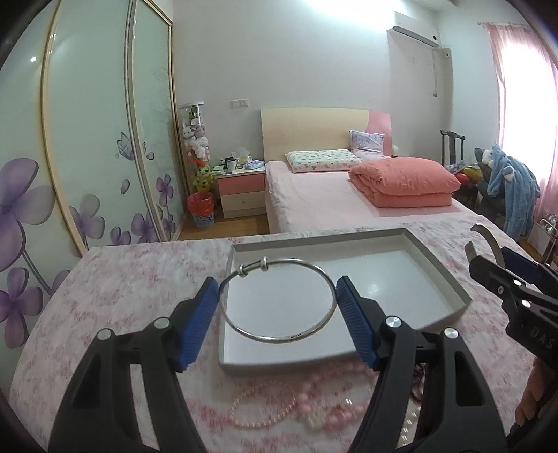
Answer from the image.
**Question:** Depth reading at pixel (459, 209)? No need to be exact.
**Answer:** 1112 millimeters

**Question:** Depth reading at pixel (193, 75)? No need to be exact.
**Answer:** 1639 millimeters

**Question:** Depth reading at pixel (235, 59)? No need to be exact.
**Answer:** 1625 millimeters

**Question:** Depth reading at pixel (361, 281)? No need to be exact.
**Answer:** 299 millimeters

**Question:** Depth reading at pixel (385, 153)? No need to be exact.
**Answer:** 2120 millimeters

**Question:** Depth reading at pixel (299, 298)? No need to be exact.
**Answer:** 281 millimeters

